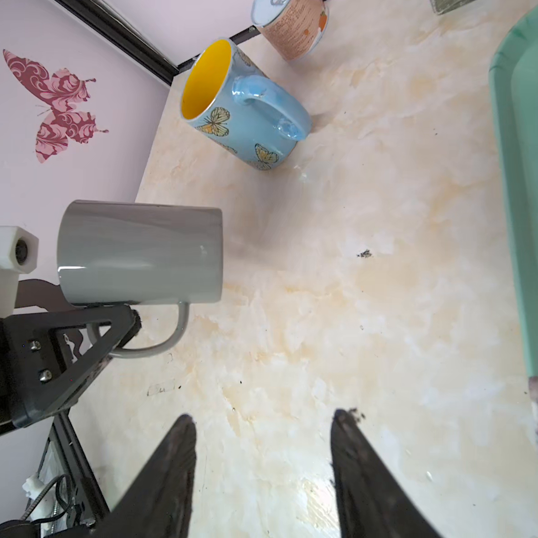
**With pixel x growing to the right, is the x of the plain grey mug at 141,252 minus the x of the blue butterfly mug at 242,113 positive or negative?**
negative

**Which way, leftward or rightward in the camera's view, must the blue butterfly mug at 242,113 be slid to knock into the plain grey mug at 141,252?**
leftward

